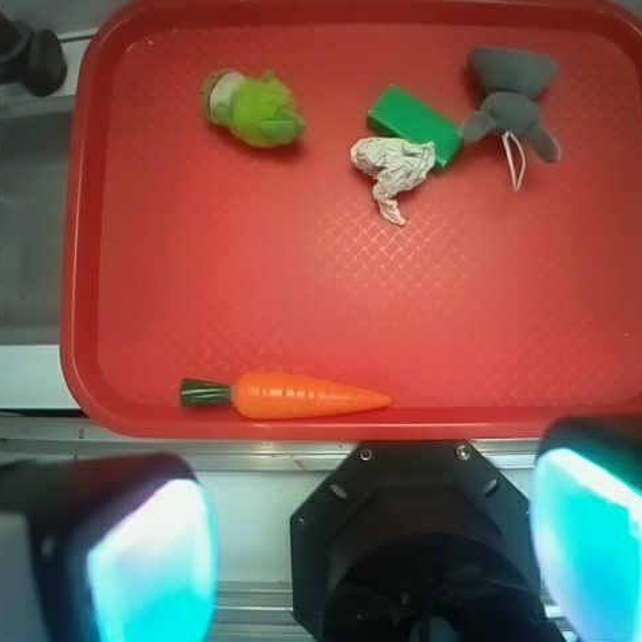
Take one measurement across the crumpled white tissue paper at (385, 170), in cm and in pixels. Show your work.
Actual size ≈ 4.5 cm
Edges: (350, 153), (416, 185)
Size in pixels = √((416 − 350)² + (185 − 153)²) = 73 px
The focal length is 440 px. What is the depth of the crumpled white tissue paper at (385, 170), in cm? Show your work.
Depth = focal length × actual size ÷ size in pixels = 440 × 4.5 ÷ 73 = 27.1 cm
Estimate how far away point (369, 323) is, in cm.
28.3
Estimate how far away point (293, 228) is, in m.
0.285
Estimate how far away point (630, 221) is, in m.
0.295
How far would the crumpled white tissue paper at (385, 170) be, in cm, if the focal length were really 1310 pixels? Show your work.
Depth = focal length × actual size ÷ size in pixels = 1310 × 4.5 ÷ 73 = 80.8 cm
